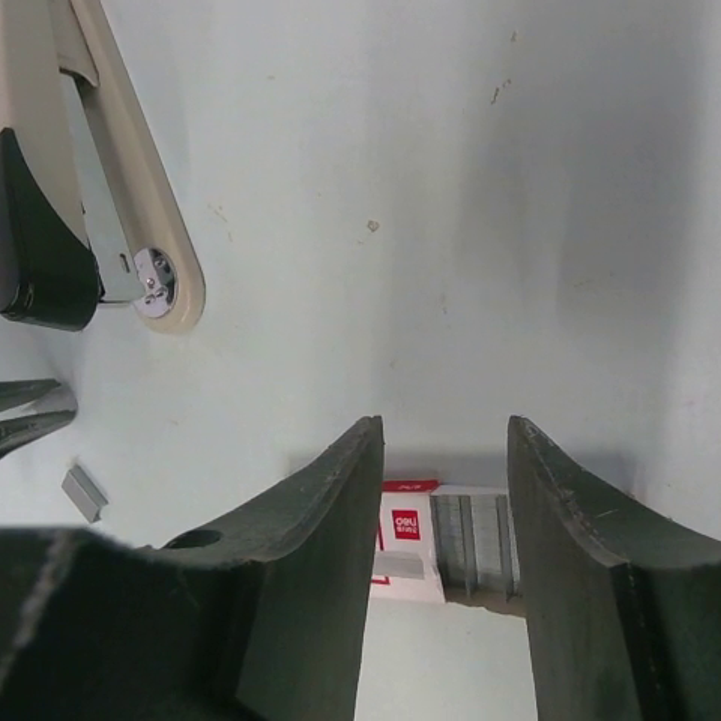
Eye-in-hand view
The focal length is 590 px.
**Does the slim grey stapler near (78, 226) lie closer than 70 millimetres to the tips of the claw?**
No.

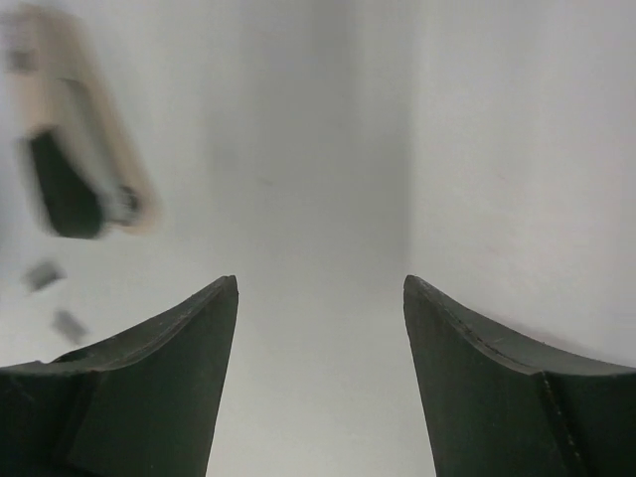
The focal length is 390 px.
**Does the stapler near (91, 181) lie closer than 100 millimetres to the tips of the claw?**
No.

